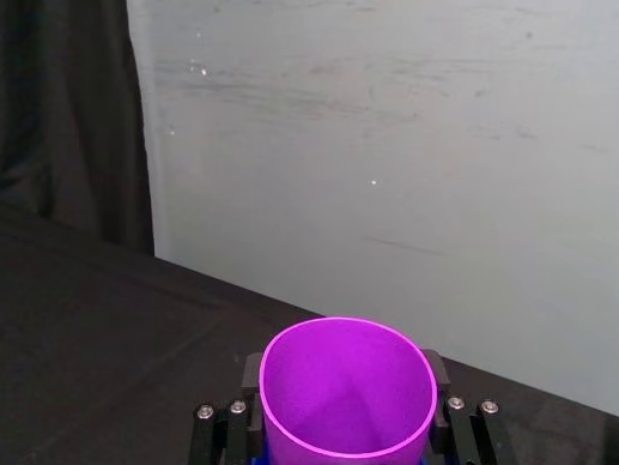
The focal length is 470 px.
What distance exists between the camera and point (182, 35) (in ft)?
2.550

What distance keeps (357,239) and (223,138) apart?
28.7cm

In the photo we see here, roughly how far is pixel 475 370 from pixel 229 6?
627 millimetres

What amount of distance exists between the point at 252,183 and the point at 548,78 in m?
0.468

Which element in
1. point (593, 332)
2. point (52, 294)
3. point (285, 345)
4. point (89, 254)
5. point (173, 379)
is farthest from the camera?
point (593, 332)

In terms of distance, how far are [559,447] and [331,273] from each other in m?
0.498

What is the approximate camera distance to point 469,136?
0.596 meters

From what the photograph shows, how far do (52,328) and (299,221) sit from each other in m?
0.435

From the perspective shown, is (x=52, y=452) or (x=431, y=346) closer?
(x=52, y=452)

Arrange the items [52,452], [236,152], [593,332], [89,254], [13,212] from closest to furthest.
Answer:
[52,452] → [89,254] → [593,332] → [13,212] → [236,152]

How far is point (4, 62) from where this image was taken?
2.352 ft

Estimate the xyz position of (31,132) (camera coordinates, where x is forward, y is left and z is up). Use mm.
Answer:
(776, 461, 166)

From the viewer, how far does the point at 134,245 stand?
2.974 ft

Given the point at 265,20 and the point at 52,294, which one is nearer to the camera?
the point at 52,294

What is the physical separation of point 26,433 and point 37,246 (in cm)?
31.4

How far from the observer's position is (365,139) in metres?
0.670

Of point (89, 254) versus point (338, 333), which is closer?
point (338, 333)

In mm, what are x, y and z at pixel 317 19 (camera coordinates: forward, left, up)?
(651, -12, 297)

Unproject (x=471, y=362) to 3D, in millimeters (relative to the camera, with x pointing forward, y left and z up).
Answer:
(696, -239, -192)

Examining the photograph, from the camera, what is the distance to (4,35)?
2.315 feet

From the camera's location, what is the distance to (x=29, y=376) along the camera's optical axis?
345 millimetres

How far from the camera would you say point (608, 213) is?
21.35 inches

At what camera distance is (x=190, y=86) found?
2.633 ft
